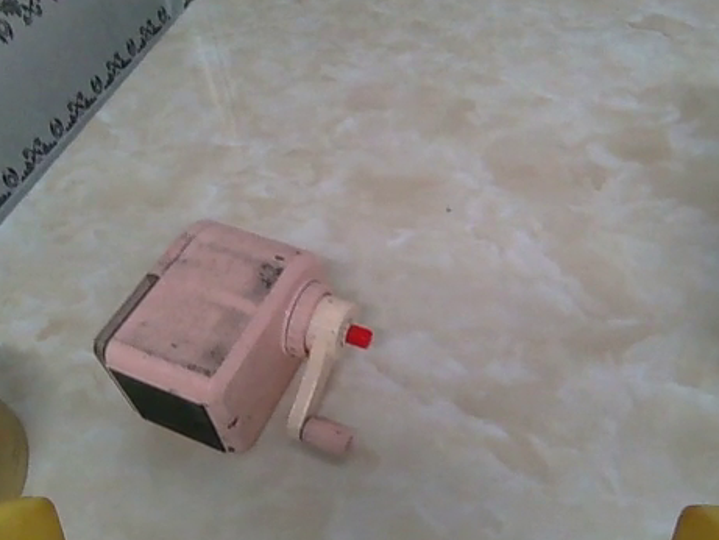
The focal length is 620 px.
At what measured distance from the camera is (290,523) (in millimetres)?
234

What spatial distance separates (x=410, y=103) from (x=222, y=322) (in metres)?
0.236

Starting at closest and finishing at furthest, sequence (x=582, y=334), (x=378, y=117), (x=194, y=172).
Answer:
(x=582, y=334) < (x=194, y=172) < (x=378, y=117)

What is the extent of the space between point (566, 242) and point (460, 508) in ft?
0.507

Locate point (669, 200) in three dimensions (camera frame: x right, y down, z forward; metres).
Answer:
(0.170, -0.038, 0.337)

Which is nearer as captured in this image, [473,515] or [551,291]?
[473,515]

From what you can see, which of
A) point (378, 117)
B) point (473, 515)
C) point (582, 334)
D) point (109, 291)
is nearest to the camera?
point (473, 515)

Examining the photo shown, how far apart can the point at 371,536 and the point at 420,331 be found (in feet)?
0.321

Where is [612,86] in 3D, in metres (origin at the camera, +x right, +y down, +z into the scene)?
(0.166, -0.120, 0.409)

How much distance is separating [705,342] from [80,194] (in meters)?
0.348

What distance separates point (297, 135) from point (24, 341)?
0.199 m

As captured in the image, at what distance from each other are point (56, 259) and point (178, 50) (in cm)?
21.2

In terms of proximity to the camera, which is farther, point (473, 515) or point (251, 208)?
point (251, 208)

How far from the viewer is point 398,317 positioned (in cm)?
29.6

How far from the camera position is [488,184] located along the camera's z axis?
1.161 feet

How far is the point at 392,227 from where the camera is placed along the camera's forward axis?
0.336 meters

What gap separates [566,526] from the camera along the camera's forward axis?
0.227m

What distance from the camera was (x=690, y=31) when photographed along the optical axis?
0.447 meters

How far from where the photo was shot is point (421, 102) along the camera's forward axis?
1.345ft

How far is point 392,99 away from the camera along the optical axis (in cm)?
41.5

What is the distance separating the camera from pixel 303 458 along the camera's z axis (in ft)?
0.825

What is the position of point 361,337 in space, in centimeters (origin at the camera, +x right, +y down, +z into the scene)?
(0.1, 2.8, 25.4)
